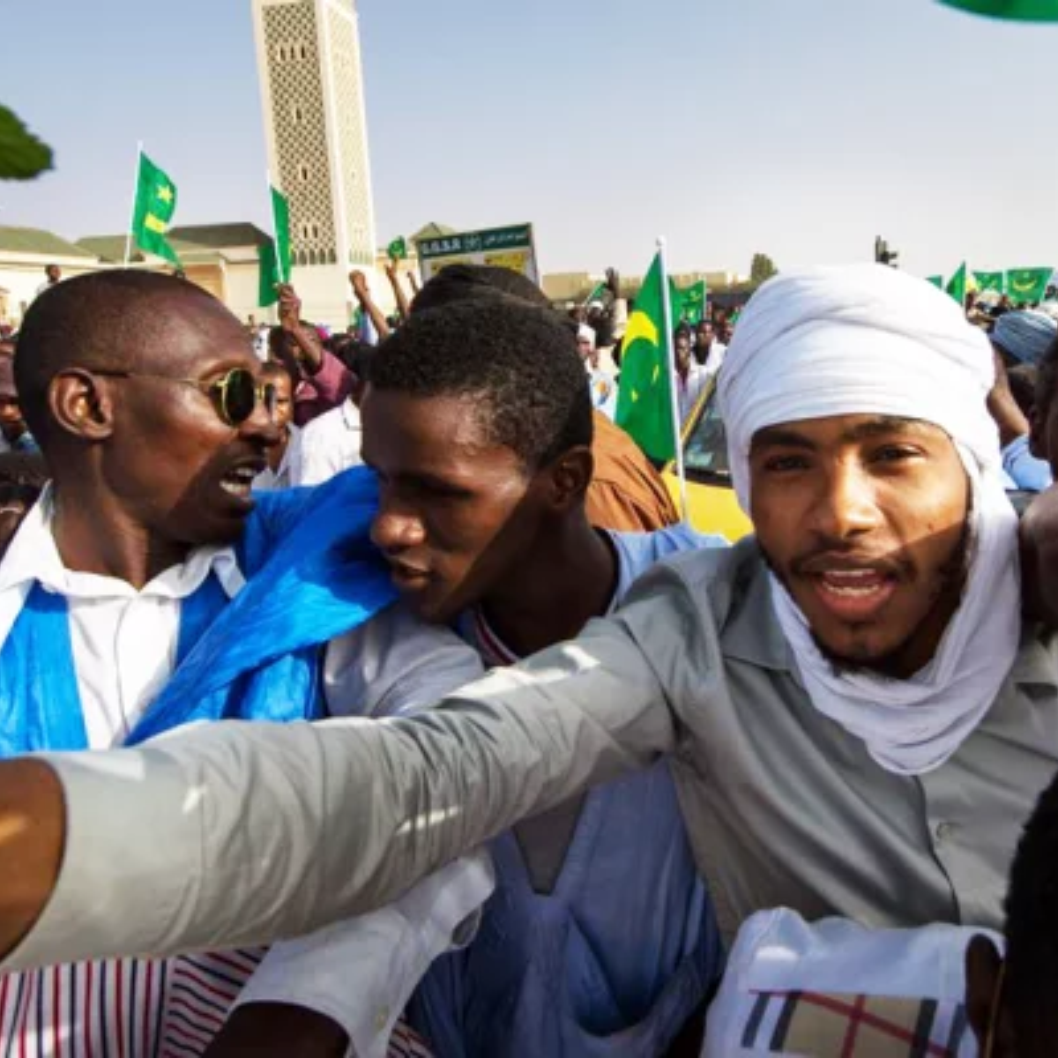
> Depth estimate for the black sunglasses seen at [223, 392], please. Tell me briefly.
Somewhere near 1.079 m.
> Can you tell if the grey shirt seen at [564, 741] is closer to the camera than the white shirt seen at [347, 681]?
Yep.
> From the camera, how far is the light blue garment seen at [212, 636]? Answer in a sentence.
It's about 0.931 m away.
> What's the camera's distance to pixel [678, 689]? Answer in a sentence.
I'd estimate 0.843 m.
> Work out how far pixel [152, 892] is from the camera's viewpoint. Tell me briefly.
0.573 m or so.
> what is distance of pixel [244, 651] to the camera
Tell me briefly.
0.879 m or so.
